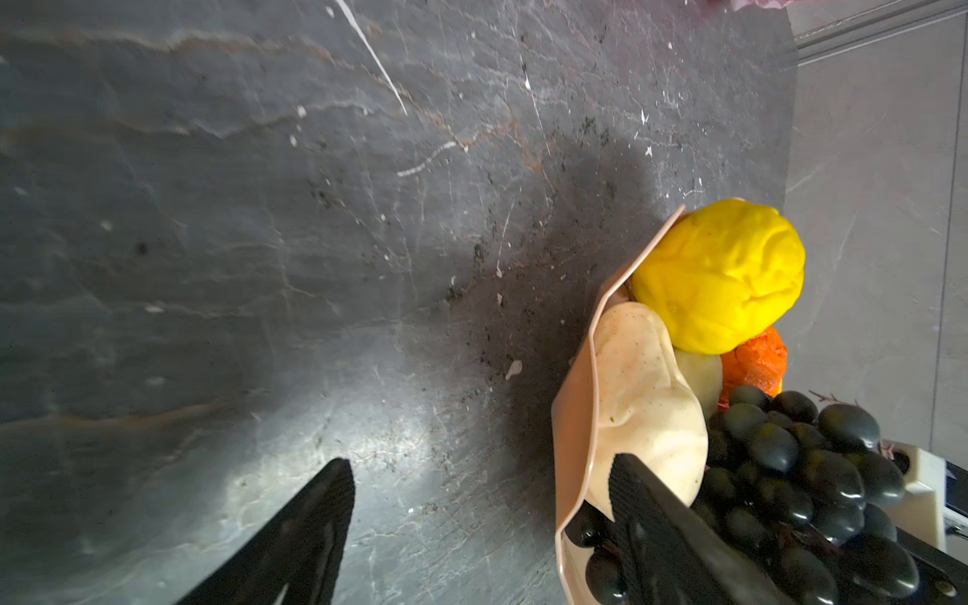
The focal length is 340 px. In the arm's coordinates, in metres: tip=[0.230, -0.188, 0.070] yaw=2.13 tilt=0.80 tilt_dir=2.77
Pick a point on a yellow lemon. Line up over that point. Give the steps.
Yellow lemon: pixel (721, 276)
Where the gripper would land: (390, 418)
Offset right in the picture ≈ 0.111 m
Offset up in the picture ≈ 0.053 m
Picture right, in the arm's axes = (cos(yaw), sin(yaw)) = (cos(2.13), sin(2.13)) = (-0.531, 0.848)
Picture up, in the arm's axes = (-sin(yaw), cos(yaw)) = (-0.848, -0.531)
Move = offset right * picture right + offset up * picture up = 0.111 * (-0.531, 0.848) + 0.053 * (-0.848, -0.531) = (-0.104, 0.066) m
Target = tip + move = (0.230, -0.188) + (-0.104, 0.066) = (0.126, -0.122) m
Length of the move = sqrt((-0.104)^2 + 0.066^2) = 0.123 m
Lined up to begin with (within 0.02 m)? 0.123 >= 0.02, so no
